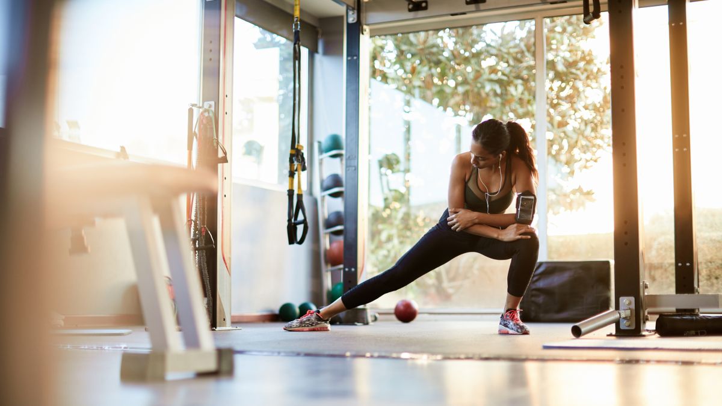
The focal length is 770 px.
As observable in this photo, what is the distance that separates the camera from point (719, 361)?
203 centimetres

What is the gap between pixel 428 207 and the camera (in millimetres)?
6621

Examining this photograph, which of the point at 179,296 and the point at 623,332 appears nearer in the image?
the point at 179,296

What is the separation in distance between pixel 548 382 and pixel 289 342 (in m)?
1.53

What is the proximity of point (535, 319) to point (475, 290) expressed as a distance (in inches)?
30.1

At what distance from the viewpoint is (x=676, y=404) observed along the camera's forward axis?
1.22 metres

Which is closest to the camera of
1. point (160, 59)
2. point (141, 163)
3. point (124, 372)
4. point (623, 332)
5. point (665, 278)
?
point (141, 163)

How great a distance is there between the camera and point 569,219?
6211 millimetres

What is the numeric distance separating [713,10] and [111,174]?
19.4 ft

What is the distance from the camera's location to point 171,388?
4.78 ft

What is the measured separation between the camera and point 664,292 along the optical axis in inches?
233

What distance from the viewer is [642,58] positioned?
6.18 meters

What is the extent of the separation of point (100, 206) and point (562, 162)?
5364 mm

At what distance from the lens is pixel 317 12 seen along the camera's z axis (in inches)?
267

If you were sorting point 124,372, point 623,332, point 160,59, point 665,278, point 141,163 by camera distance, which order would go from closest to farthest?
point 141,163 < point 124,372 < point 623,332 < point 160,59 < point 665,278

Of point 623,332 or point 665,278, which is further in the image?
point 665,278

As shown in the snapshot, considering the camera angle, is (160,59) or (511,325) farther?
(160,59)

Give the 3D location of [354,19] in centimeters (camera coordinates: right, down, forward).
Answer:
(-5, -130, 545)

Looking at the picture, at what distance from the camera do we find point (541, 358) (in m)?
2.18

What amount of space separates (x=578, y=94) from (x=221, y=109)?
128 inches

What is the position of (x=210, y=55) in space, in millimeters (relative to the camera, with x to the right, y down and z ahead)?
(-851, -833, 4348)

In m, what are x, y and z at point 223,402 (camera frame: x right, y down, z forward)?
(-0.23, 0.33, 1.27)

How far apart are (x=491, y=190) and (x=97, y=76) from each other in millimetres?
2929
